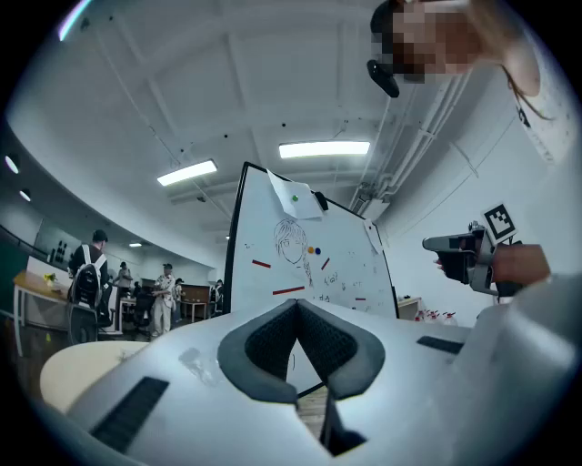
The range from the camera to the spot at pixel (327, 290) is 1.8 feet.
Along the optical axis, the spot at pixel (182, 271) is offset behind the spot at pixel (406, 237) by 5.1 feet.
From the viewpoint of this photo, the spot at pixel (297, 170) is 9.3 feet away.
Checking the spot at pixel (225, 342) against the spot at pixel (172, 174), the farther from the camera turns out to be the spot at pixel (172, 174).
